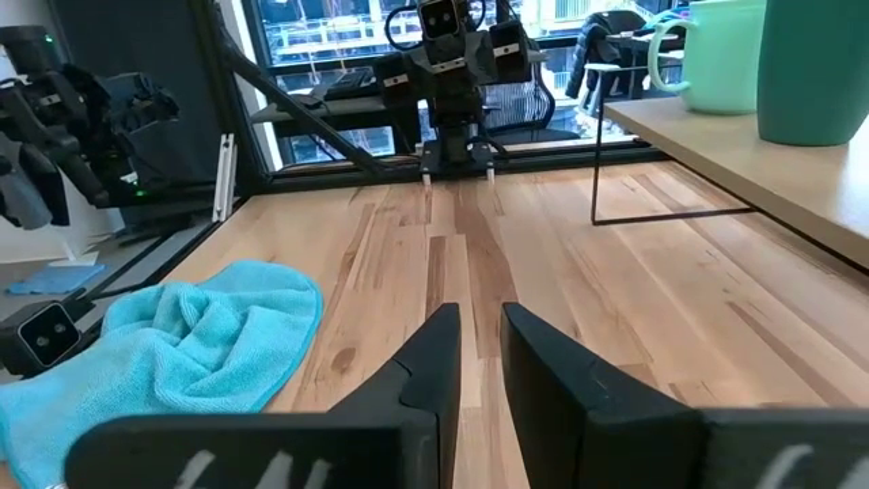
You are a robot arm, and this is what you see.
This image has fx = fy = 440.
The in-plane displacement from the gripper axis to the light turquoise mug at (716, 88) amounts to 23.4 cm right and 5.0 cm up.
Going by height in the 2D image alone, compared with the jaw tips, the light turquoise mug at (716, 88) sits higher.
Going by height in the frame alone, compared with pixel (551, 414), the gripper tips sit higher.
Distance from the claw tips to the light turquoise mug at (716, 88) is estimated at 40.0 cm.
